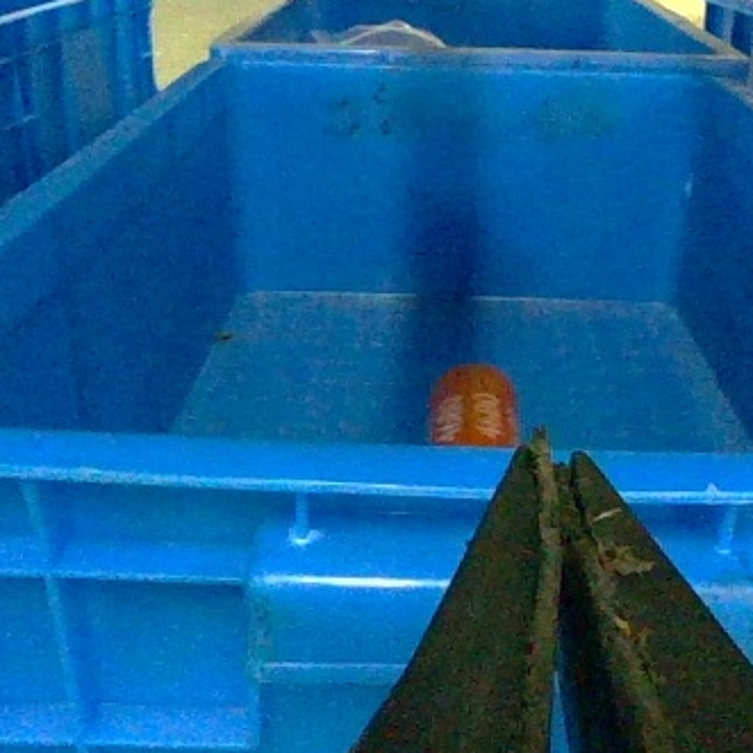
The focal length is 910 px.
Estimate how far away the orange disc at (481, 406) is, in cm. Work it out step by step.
Actual span ≈ 4.2 cm
Edges: (431, 406), (517, 406)
Apparent span = 517 - 431 = 86 px
Distance = focal length · actual span / apparent span = 910 · 4.2 / 86 = 44.4 cm
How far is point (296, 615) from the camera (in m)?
0.176
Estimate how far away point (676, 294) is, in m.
0.593
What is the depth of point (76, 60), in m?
0.792
